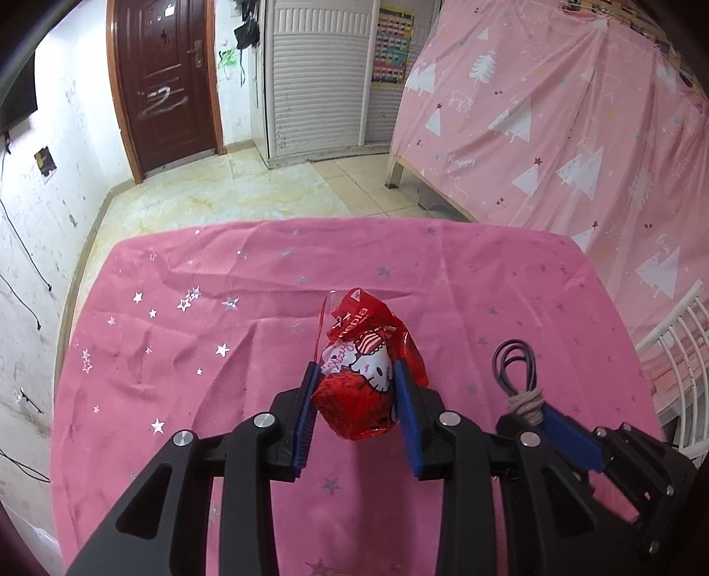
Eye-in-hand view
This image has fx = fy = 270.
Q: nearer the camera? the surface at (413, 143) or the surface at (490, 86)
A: the surface at (490, 86)
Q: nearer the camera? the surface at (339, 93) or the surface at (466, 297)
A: the surface at (466, 297)
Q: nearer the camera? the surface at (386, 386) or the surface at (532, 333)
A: the surface at (386, 386)
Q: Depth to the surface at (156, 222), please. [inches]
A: ~54.1 inches
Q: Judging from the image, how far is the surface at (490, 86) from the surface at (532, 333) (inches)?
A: ~50.6 inches
